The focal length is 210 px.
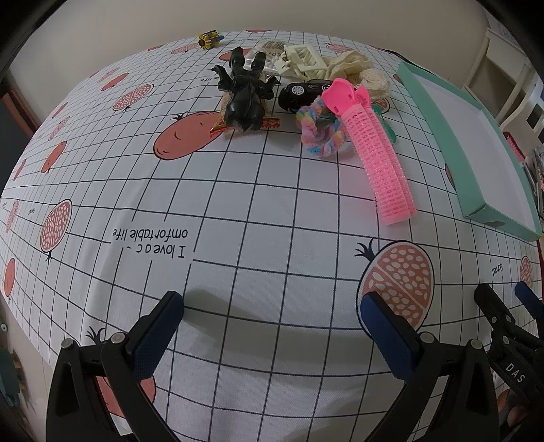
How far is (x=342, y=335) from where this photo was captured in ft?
0.359

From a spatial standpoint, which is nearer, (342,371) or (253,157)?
(342,371)

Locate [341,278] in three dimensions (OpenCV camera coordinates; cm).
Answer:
(4.3, 2.8, 12.2)

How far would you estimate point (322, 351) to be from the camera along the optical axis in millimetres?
106

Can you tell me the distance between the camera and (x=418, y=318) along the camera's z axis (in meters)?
0.109

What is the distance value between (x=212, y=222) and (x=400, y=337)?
0.127 metres

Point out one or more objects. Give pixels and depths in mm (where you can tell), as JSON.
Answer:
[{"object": "tablecloth", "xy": [238, 211], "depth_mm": 140}, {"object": "pink hair roller clip", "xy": [380, 152], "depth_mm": 117}, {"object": "empty teal box", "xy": [475, 152]}, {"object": "pastel fuzzy ring", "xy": [319, 131]}, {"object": "black toy car", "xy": [304, 91], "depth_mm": 156}]

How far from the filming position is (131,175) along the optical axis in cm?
15.5

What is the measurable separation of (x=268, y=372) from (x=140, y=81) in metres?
0.444

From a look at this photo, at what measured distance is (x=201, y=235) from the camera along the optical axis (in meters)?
0.133

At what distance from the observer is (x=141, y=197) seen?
5.74 inches

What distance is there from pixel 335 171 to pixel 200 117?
14.4 cm

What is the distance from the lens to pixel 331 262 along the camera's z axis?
0.126 m

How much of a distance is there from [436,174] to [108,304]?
0.313 m

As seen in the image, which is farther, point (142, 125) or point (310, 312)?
point (142, 125)

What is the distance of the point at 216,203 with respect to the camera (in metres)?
0.142

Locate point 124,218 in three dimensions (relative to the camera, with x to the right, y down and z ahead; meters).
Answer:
(-0.119, -0.012, 0.139)

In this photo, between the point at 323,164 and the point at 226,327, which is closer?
the point at 226,327
